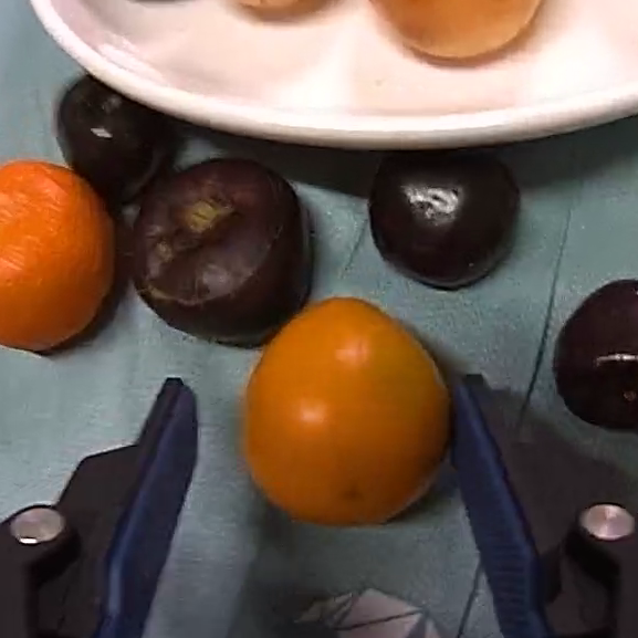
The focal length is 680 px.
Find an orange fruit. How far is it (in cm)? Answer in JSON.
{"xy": [348, 406], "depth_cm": 10.7}
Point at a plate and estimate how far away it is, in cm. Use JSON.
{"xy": [607, 46], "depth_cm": 15.3}
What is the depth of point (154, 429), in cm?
10.1
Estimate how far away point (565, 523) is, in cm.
7.9
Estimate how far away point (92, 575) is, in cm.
7.0
